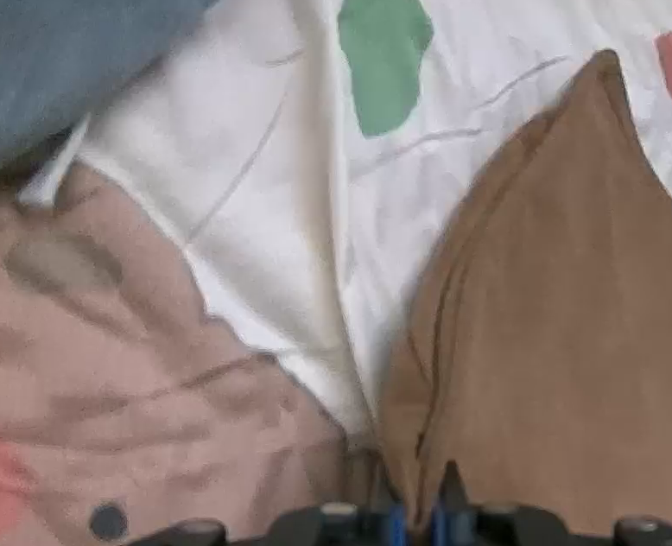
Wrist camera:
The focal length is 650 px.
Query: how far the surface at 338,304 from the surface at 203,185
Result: about 5.9 cm
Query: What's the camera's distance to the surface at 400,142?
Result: about 24.3 cm
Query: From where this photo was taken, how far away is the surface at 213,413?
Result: about 18.3 cm
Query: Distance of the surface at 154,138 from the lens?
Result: about 18.7 cm
